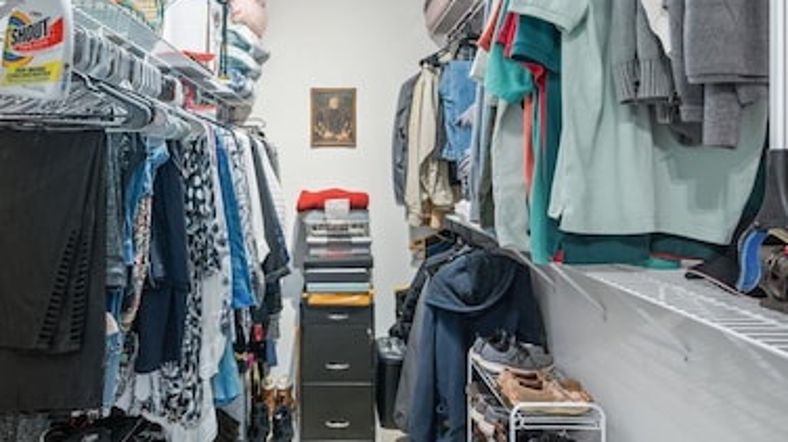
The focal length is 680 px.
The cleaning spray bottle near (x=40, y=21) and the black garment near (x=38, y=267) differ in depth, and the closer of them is the cleaning spray bottle.
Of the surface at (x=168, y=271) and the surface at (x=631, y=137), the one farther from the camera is the surface at (x=168, y=271).
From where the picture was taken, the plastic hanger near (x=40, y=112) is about 1.161 m away.
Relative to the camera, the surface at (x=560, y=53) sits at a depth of 1.125 m.
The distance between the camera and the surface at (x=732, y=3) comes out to 0.918 m.
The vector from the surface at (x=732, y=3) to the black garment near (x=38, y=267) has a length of 1.117 m.
